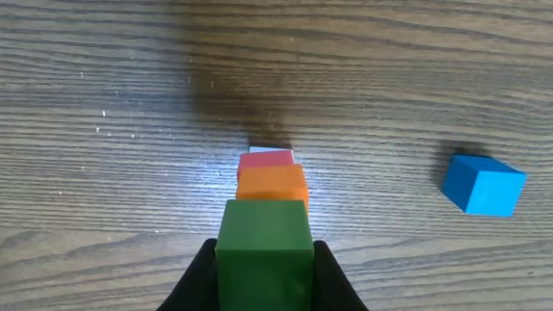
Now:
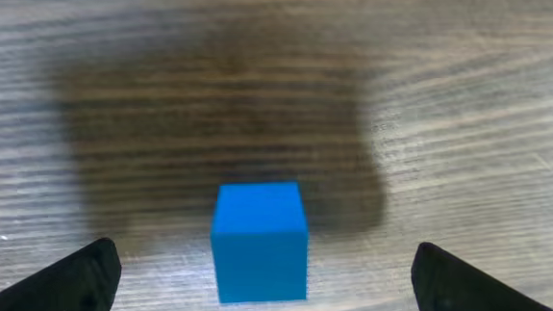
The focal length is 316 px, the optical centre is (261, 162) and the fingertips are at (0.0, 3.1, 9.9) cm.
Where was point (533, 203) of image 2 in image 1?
out of view
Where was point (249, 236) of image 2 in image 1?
[498, 175]
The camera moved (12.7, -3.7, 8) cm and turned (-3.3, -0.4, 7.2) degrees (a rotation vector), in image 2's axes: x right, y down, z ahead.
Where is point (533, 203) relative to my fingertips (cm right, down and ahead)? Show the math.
In image 1: out of view, so can't triangulate
Depth ~ 11.2 cm
Right of the camera = (x - centre x) * depth / focal length = (533 - 261) * 11.2 / 316 = 9.6 cm
Down from the camera = (y - centre y) * depth / focal length = (203 - 162) * 11.2 / 316 = 1.5 cm
From the fingertips = (right, down, depth) - fingertips = (9.6, 1.5, 11.2) - (0.0, 3.1, 9.9) = (9.6, -1.6, 1.3) cm
Would closing now pinch that exact spot? no
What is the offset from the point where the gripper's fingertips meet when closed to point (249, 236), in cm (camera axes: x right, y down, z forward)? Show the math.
In image 1: (498, 175)
Lens distortion: small
Corrected for the turn = (498, 175) rotated by (3.3, 0.4, -7.2) degrees = (501, 127)
Disparity in x = 501 - 249 = 252 px
Pixels from centre = 501 - 261 = 240 px
Depth = (focal length * move right - pixels from centre * move ahead) / disparity = (316 * 12.7 - 240 * 8) / 252 = (4013.2 - 1920) / 252 = 2093.2 / 252 = 8.3 cm
Right of the camera = (x - centre x) * depth / focal length = (249 - 261) * 8.3 / 316 = -0.3 cm
Down from the camera = (y - centre y) * depth / focal length = (236 - 162) * 8.3 / 316 = 1.9 cm
From the fingertips = (right, down, depth) - fingertips = (-0.3, 1.9, 8.3) - (0.0, 3.1, 9.9) = (-0.3, -1.2, -1.6) cm
Would closing now pinch that exact spot? maybe
